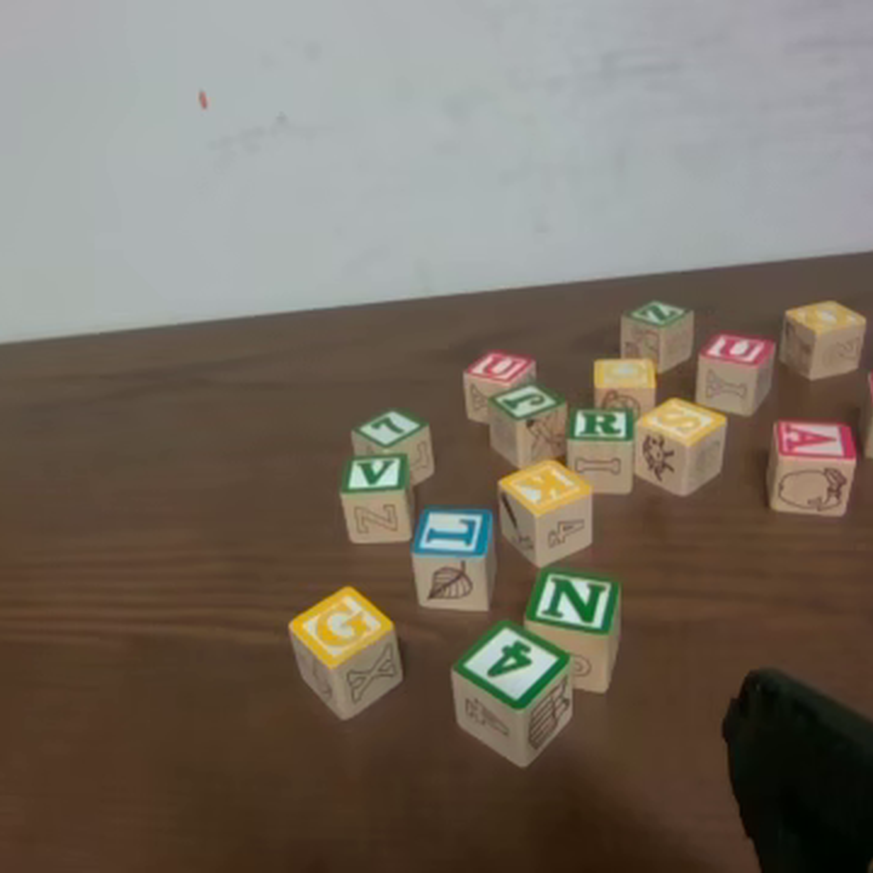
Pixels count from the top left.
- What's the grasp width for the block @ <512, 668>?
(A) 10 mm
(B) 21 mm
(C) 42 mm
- (C) 42 mm
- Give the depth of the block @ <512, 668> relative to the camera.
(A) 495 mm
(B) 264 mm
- (B) 264 mm
